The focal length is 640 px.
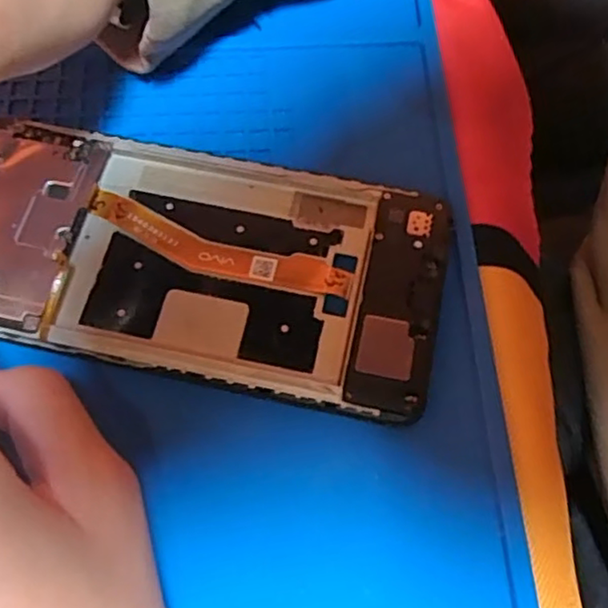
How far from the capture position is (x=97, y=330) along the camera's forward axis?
0.577ft

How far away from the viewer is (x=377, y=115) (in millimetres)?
215

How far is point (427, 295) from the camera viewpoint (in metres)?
0.18

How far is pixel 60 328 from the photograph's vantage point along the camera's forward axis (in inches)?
6.87

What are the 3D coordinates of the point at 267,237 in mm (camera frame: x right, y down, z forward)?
(-11, -19, 191)

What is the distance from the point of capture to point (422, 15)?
23.2cm

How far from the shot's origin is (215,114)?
21.4 cm

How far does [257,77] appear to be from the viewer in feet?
0.72

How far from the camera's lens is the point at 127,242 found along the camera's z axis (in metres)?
0.19

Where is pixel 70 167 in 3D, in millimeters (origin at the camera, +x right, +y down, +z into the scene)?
(-71, -41, 196)

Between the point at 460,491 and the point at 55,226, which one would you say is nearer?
the point at 460,491

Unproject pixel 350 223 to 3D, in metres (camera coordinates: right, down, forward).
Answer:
(0.014, -0.024, 0.193)

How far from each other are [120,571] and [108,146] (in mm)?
129

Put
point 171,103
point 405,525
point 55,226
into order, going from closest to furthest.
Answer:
point 405,525
point 55,226
point 171,103

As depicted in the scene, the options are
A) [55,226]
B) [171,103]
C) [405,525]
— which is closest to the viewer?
[405,525]

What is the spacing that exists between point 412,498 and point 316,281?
0.212ft

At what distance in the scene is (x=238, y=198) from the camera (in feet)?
0.65

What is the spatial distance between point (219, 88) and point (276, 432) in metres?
0.12

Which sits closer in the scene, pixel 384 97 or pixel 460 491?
pixel 460 491

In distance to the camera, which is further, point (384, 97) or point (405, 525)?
point (384, 97)

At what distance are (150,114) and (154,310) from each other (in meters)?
0.07

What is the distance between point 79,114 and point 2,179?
3.5cm

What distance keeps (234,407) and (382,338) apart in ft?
0.14
